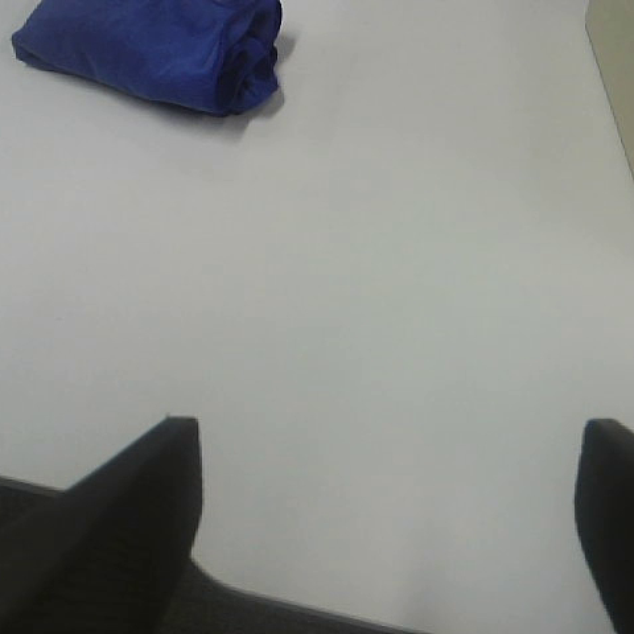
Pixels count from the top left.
The side-to-side move that centers the gripper on the towel near (202,56) is 12 cm left.
The remaining forward travel before the fingers are even with the towel near (202,56) is 37 cm.
In the wrist camera image, the vertical offset of the towel near (202,56) from the gripper's pointing line is 6 cm up.
